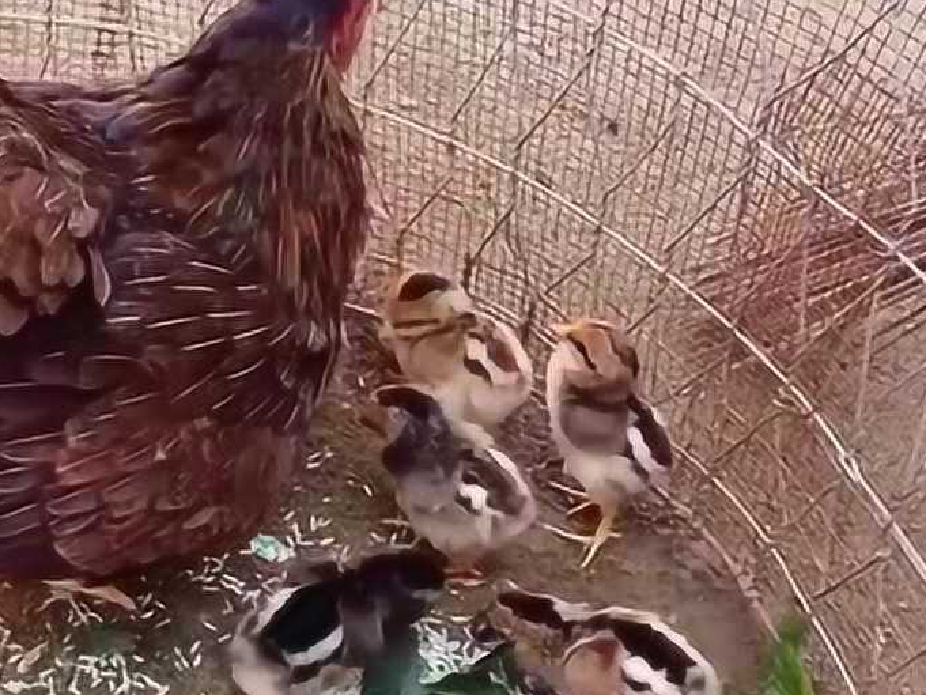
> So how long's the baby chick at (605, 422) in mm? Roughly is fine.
around 95 millimeters
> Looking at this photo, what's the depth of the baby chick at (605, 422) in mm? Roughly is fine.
Roughly 927 millimeters from the viewpoint.
